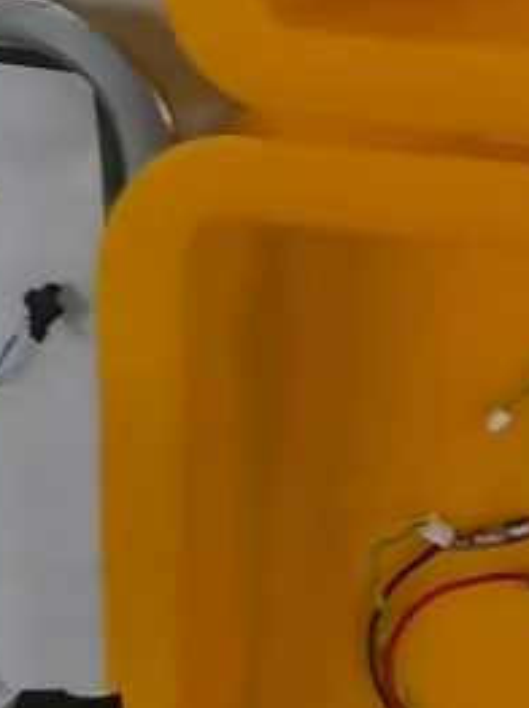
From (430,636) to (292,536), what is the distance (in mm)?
46

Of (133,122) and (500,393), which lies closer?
(133,122)

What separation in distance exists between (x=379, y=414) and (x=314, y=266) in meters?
0.041

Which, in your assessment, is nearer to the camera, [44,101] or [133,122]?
[133,122]

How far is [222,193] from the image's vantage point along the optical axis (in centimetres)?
18.4

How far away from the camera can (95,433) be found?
28.6cm

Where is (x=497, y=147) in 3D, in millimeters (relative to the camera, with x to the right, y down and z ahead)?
(39, -35, 174)

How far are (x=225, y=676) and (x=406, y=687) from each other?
0.051m

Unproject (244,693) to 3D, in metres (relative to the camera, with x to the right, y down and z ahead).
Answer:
(-0.005, 0.092, 0.309)

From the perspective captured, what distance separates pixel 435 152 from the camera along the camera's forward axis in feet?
0.576

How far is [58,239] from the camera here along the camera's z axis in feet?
0.871

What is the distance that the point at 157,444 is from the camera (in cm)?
20.7

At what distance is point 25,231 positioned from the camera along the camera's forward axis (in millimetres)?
266

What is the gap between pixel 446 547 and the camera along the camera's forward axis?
0.909 ft

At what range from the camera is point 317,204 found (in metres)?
0.182

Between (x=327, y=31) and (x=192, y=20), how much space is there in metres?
0.022

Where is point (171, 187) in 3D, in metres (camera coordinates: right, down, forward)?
(-0.016, -0.029, 0.186)

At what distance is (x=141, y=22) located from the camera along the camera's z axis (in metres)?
0.244

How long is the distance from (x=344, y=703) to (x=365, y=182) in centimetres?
17.8

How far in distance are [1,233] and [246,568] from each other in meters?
0.107
